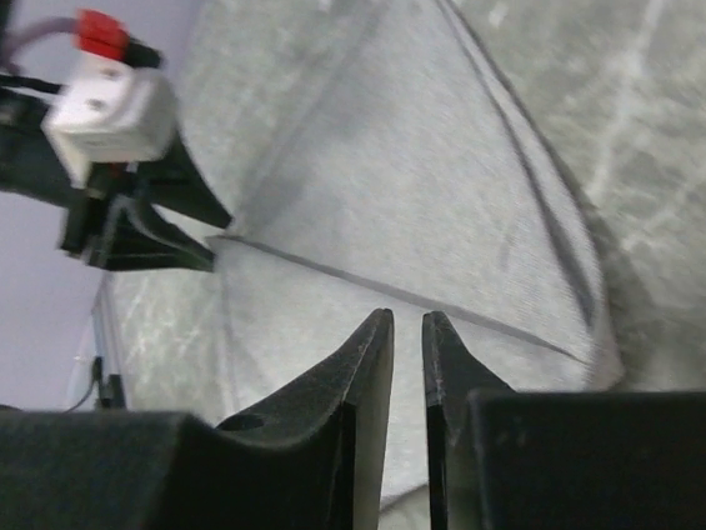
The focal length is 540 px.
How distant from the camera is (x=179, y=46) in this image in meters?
0.675

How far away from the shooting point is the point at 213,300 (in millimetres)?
452

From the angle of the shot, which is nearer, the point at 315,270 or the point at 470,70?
the point at 470,70

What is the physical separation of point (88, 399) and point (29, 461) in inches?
28.38

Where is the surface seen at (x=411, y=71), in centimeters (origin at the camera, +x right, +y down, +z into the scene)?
(3.1, -10.0, 27.8)

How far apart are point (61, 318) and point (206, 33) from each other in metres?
0.450

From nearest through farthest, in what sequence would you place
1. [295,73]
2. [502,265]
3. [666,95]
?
1. [666,95]
2. [502,265]
3. [295,73]

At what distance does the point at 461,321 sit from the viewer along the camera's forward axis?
0.720 ft

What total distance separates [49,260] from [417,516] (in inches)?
27.07

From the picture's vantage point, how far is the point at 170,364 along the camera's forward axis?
513mm

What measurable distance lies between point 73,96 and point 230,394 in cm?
19.2

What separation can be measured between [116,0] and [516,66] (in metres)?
0.565

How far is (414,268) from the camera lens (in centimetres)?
24.8

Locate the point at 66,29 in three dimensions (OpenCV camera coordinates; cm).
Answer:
(-30.6, -25.5, 62.6)

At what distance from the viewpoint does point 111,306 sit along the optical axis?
0.746 meters

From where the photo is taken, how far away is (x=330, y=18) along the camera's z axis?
0.368 meters

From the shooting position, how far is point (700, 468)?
0.094ft

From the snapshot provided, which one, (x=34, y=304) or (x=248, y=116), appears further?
(x=34, y=304)

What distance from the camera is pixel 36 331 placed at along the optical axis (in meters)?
0.805

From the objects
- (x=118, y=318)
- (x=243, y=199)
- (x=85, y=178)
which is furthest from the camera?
(x=118, y=318)

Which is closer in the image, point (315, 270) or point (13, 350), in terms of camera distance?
point (315, 270)

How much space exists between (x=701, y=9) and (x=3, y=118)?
1.143 feet

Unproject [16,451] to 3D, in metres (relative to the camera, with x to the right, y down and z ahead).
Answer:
(-0.020, 0.011, 0.035)
